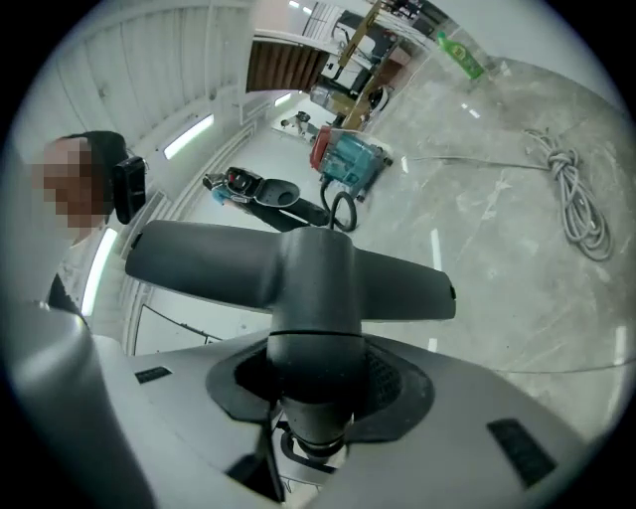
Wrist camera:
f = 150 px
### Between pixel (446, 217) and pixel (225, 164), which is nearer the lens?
Pixel (446, 217).

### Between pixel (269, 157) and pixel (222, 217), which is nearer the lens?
Pixel (222, 217).

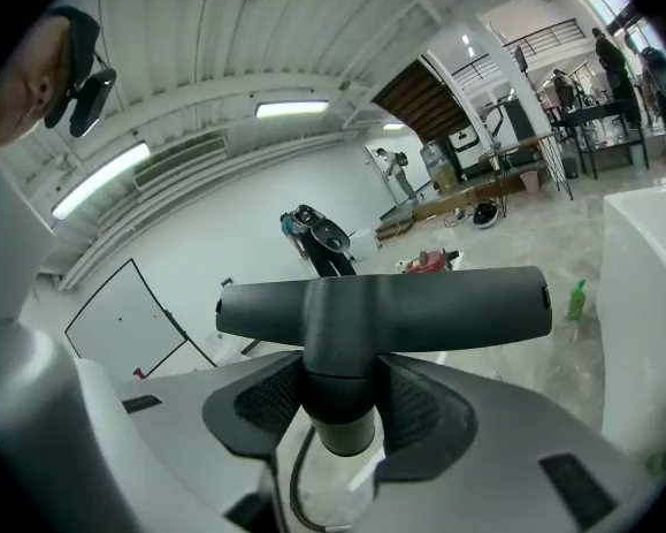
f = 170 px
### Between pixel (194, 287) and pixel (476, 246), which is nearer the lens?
Pixel (476, 246).

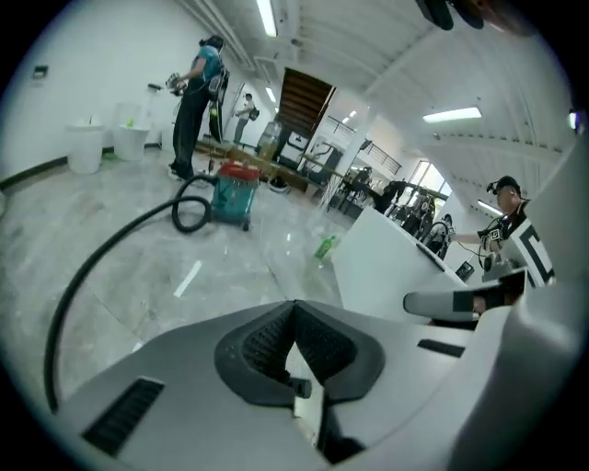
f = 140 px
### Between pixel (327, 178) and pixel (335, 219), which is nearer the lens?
Pixel (335, 219).

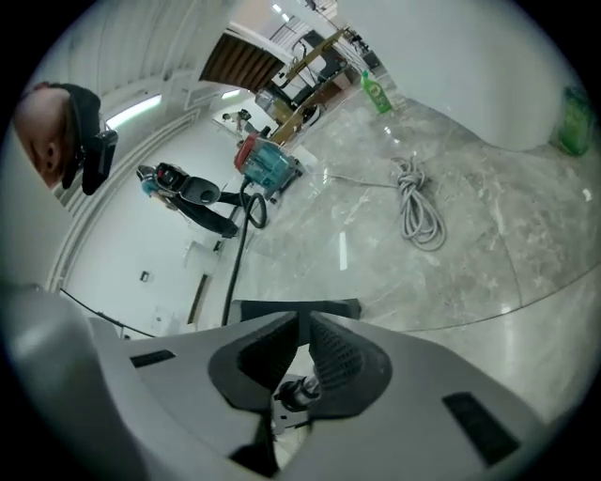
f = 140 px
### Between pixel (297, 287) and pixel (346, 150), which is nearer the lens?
Pixel (297, 287).

